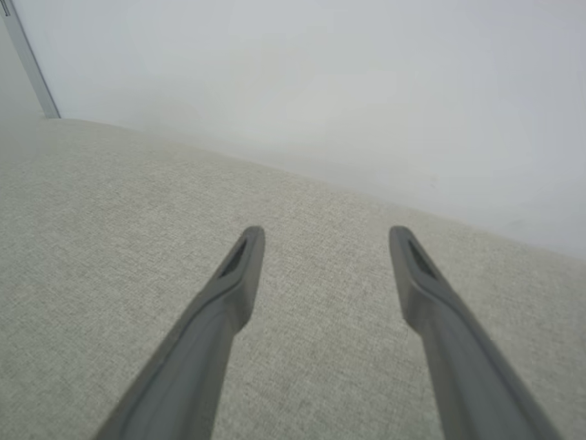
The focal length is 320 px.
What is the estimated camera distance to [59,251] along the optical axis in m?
0.24

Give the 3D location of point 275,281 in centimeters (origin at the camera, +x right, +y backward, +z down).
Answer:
(-1.1, -20.8, 4.0)

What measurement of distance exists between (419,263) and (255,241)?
4.9 centimetres

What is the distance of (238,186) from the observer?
32.0 centimetres

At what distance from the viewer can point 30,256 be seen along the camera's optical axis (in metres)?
0.23

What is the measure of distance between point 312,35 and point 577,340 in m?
0.44

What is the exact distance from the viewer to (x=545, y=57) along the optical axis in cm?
30.3

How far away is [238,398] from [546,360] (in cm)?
16.4

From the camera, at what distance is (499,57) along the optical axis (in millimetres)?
326

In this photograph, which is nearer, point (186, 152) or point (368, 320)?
point (368, 320)

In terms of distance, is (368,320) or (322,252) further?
(322,252)

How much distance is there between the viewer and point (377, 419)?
138mm

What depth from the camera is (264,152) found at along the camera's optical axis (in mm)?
577

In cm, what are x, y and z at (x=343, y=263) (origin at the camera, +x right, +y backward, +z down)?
(3.5, -22.1, 3.1)

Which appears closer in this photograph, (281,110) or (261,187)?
(261,187)

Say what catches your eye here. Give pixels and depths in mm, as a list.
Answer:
- grey upright strip (24, 53): 792 mm
- pale wall (396, 85): 400 mm

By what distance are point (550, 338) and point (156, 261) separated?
0.835 feet

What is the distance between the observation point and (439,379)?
65 millimetres
